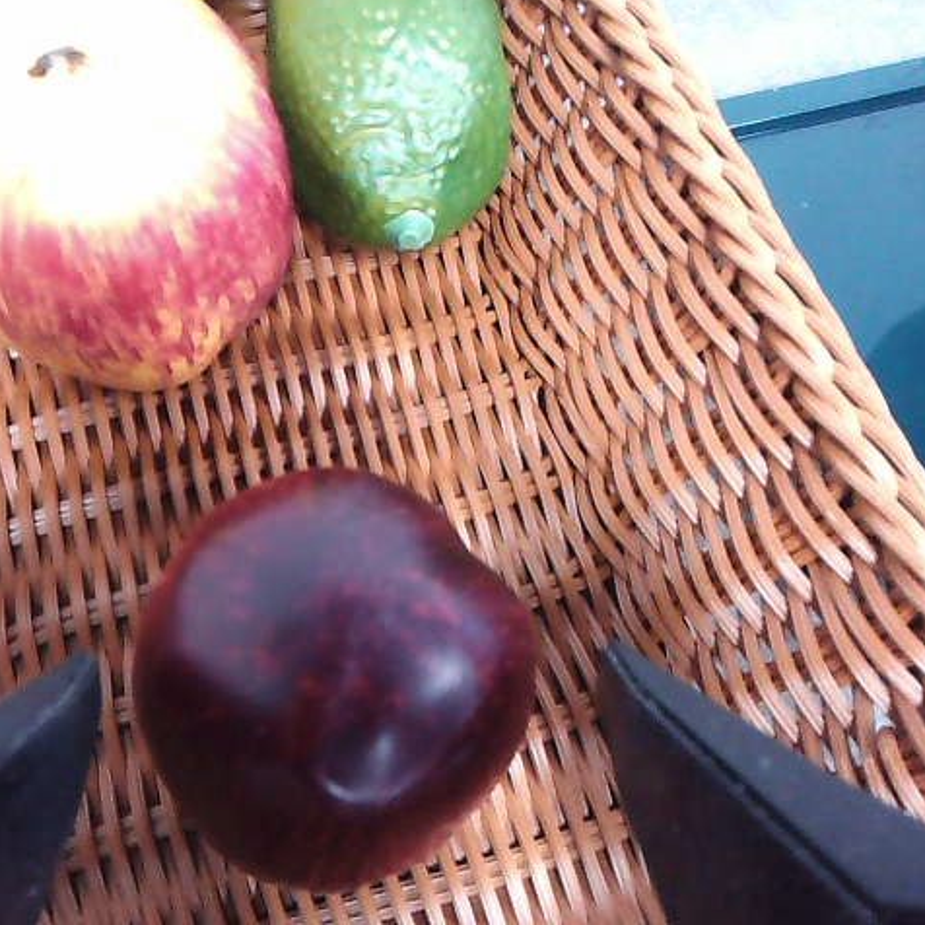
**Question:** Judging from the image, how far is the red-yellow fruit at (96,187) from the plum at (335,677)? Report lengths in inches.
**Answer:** around 3.4 inches

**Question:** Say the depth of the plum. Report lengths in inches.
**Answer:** around 4.5 inches

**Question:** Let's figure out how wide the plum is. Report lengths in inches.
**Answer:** around 2.2 inches

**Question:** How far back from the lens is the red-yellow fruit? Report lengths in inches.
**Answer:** around 5.6 inches

